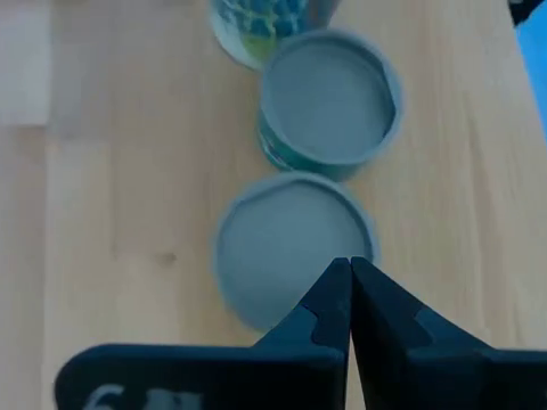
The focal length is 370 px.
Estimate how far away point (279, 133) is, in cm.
15.4
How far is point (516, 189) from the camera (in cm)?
20.5
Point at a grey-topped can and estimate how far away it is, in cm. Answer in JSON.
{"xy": [329, 109], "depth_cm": 16.6}
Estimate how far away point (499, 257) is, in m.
0.194
